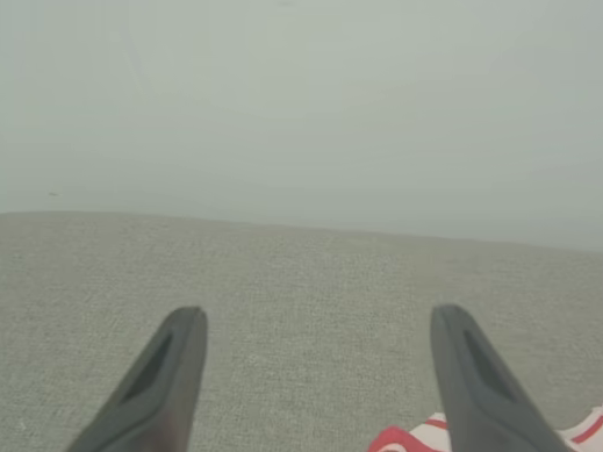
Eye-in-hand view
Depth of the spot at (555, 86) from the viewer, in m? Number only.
0.578
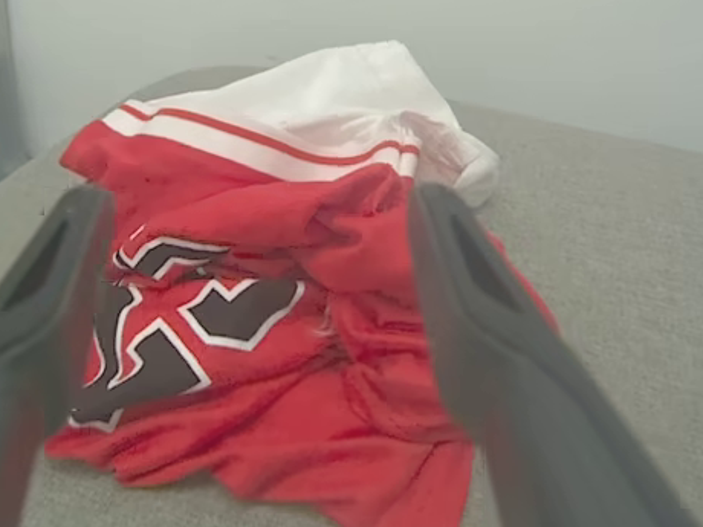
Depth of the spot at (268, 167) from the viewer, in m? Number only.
0.268
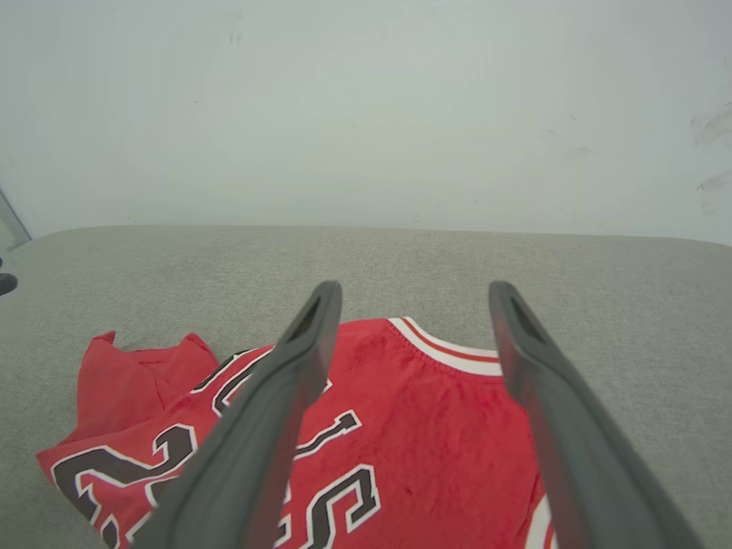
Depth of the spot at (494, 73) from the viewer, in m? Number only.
0.514
